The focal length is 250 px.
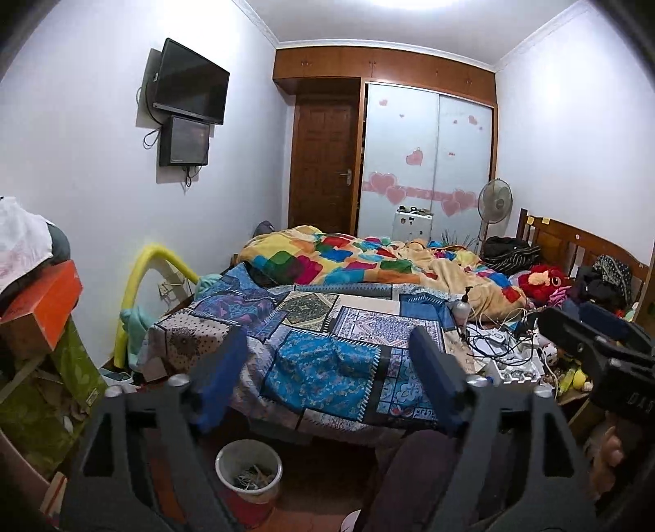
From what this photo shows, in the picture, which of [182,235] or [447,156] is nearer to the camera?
[182,235]

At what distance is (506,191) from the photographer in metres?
1.795

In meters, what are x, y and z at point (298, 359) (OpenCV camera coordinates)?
(-0.073, 0.232, 0.575)

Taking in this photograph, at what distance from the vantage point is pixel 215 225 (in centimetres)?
180.6

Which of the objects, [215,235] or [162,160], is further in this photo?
[215,235]

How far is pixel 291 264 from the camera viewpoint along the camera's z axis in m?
1.118

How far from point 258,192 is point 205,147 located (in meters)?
1.138

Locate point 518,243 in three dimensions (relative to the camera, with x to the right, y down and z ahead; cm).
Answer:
(132.3, -14.2, 138.6)

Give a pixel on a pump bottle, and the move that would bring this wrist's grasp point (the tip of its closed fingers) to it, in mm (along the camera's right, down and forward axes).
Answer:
(461, 310), offset (488, 134, 686)

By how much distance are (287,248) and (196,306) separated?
0.583m

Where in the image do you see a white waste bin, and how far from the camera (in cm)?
[248, 470], 58.0 cm

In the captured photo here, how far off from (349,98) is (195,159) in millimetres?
2316

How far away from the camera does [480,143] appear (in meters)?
2.143

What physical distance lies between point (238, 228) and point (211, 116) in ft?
3.602

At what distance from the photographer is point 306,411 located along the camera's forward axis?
1.687 feet

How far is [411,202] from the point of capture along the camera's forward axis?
246.5 centimetres

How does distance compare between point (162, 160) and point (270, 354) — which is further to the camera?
point (162, 160)

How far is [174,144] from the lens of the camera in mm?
1069

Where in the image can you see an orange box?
[48,310]

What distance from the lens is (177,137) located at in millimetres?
1080
